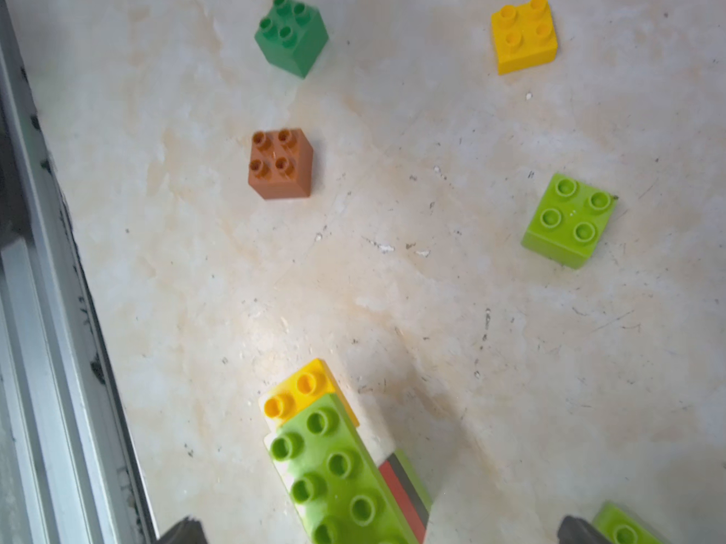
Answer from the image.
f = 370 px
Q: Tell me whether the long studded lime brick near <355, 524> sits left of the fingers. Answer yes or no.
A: yes
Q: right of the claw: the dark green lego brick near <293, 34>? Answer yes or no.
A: no
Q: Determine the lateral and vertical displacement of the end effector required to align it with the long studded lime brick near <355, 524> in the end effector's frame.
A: 0.011 m to the left / 0.030 m down
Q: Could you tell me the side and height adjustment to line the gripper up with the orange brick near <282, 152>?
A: 0.062 m to the left / 0.072 m up
